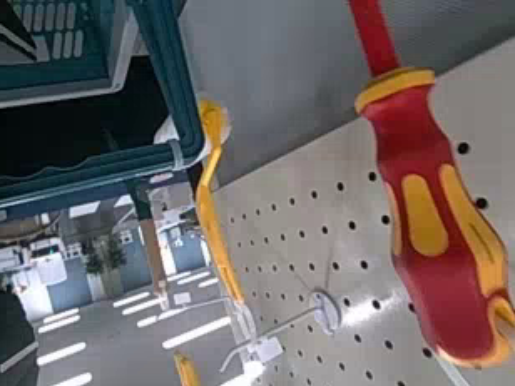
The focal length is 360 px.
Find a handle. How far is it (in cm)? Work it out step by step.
Position in the image: (448, 254)
Edge pixels: (376, 79), (493, 363)
Size in the image = √((493 - 376)² + (363 - 79)²) = 307 px
True size ≈ 9.6 cm
Depth = focal length · true size / size in the image = 360 · 9.6 / 307 = 11.3 cm
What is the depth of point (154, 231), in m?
0.433
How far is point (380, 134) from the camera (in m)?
0.126
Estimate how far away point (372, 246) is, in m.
0.243
